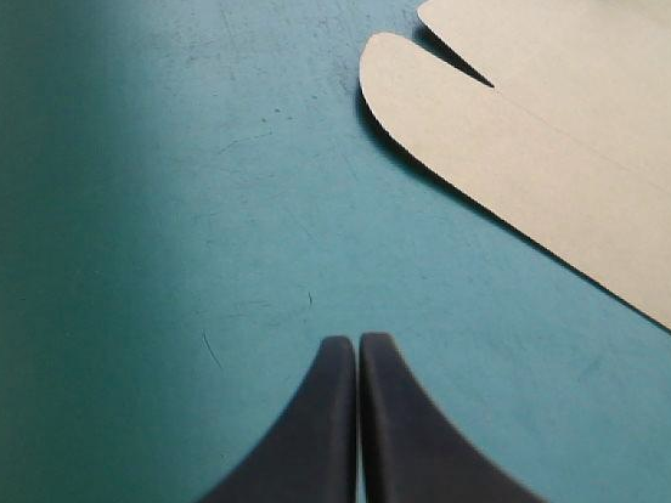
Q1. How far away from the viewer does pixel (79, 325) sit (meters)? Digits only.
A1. 0.290

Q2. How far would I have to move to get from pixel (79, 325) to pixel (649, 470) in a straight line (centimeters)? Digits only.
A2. 26.8

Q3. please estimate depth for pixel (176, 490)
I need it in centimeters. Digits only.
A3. 25.0

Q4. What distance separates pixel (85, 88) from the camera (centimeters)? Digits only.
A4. 39.2

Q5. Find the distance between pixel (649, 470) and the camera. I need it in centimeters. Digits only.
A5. 27.1

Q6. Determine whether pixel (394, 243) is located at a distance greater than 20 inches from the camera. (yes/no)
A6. no

